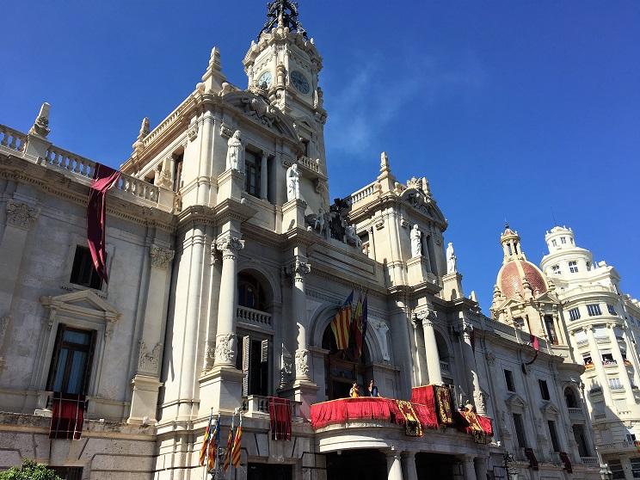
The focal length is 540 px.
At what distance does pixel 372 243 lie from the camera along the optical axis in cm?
3672

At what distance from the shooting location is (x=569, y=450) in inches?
1762

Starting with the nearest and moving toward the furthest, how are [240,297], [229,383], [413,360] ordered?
[229,383], [240,297], [413,360]

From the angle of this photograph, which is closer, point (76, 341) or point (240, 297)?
point (76, 341)

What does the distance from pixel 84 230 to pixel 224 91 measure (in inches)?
416

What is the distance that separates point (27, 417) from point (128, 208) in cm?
958

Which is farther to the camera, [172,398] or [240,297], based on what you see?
[240,297]

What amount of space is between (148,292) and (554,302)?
145ft

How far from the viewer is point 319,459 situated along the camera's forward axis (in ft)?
73.8

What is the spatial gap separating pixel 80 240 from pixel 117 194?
290 centimetres

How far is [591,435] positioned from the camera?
4817cm

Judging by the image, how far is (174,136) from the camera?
2962 centimetres

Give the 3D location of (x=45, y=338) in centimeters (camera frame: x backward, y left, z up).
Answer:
(-1979, 1015, -364)

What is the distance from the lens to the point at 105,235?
22.9m

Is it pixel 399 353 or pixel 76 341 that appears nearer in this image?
pixel 76 341

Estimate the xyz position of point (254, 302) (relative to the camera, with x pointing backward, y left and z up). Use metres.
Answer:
(-26.05, 3.20, -3.03)

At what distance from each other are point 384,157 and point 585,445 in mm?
32259

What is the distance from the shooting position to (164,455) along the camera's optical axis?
65.8ft

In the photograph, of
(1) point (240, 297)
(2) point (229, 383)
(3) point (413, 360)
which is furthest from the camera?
(3) point (413, 360)

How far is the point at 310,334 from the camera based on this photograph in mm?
27001

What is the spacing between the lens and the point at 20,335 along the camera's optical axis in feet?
63.2

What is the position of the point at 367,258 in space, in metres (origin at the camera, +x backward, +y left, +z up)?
(-33.06, -2.95, -1.14)

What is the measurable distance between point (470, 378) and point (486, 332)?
25.3 feet
